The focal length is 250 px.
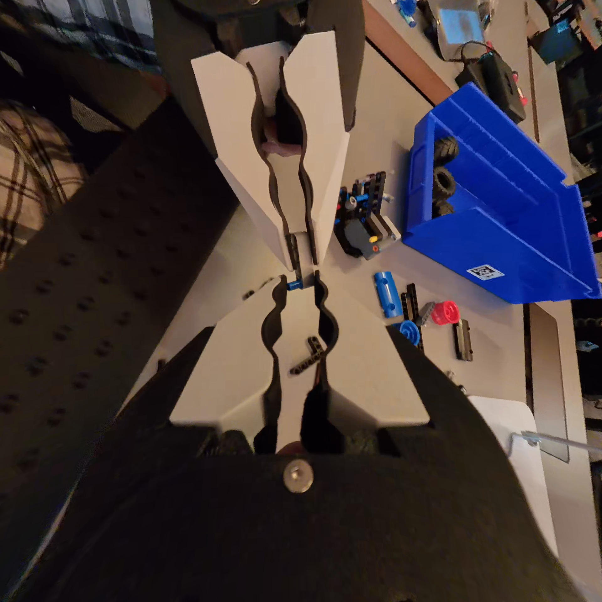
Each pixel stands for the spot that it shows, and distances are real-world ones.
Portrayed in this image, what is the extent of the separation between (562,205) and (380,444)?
1.946 ft

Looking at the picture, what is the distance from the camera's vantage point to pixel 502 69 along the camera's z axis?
0.461 metres

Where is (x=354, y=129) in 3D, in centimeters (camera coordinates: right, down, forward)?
(7.8, -24.9, 36.6)

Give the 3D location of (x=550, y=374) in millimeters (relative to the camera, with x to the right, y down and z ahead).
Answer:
(434, 129, 440)

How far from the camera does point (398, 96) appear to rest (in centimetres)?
44.0

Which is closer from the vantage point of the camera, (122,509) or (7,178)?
(122,509)

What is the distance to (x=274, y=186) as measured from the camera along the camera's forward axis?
0.124 metres

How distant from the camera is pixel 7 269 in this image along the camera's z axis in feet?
0.505

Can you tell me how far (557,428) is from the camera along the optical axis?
0.408 metres

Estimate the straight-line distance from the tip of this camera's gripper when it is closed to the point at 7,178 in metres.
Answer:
0.210

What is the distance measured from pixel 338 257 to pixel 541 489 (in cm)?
42.4

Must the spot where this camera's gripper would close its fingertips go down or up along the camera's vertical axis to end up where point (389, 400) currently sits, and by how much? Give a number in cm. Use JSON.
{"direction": "down", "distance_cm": 4.2}

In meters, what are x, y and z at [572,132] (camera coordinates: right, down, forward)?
(1.880, -1.165, 1.749)

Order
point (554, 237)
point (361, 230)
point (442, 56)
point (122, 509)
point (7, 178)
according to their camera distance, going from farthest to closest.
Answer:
point (442, 56), point (554, 237), point (361, 230), point (7, 178), point (122, 509)

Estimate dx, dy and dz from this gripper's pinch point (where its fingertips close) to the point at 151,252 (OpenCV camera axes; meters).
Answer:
(-0.114, -0.022, 0.039)

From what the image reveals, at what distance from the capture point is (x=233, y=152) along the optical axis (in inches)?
4.63

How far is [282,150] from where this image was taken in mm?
176

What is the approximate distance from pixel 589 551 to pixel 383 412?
0.602 meters

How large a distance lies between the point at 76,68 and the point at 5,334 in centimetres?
34.2

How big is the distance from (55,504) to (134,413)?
6.09 inches

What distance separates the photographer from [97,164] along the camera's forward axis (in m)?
0.278

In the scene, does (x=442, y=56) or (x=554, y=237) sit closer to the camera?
(x=554, y=237)

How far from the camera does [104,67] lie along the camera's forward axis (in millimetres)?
305

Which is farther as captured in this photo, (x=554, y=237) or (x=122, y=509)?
(x=554, y=237)

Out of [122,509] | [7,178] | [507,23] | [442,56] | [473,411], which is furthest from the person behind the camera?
[507,23]

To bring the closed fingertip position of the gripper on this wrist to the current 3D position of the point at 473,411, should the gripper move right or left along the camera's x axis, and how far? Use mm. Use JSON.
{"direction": "right", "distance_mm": 44}

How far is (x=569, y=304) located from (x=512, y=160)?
0.360 meters
